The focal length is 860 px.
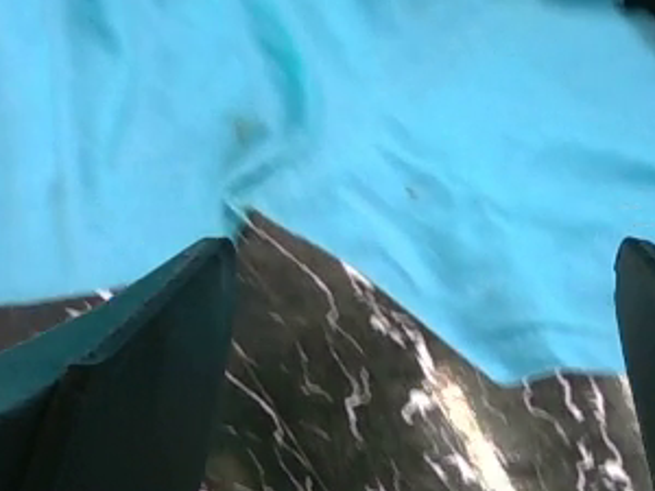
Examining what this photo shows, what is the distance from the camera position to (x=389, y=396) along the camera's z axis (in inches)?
14.26

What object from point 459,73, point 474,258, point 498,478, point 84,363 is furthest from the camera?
point 498,478

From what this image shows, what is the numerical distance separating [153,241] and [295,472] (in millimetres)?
136

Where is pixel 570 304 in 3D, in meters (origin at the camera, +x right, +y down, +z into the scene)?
(0.084, 0.020, 0.292)

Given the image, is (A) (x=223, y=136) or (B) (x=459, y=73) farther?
(A) (x=223, y=136)

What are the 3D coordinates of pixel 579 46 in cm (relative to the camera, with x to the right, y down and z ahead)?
(7.1, -5.6, 23.3)

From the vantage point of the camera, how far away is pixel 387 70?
26.5 cm

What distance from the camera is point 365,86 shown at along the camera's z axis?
272 millimetres

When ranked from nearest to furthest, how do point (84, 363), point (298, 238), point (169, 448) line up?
1. point (84, 363)
2. point (169, 448)
3. point (298, 238)

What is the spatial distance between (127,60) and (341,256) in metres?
0.104

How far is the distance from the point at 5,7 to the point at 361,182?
0.485 ft

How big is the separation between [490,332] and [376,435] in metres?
0.098

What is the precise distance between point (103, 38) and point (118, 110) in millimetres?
29

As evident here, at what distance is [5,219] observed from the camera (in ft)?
1.299

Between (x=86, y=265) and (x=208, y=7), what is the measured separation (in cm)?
15.3

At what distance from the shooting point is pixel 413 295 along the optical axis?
307 mm

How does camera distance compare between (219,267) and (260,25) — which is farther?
(260,25)

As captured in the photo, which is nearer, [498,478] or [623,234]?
[623,234]

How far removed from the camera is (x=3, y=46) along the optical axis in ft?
1.095

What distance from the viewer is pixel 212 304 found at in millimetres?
142

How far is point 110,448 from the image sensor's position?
0.329 ft

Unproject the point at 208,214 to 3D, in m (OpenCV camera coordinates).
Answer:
(-0.045, -0.013, 0.342)

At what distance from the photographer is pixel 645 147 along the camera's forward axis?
0.800 feet
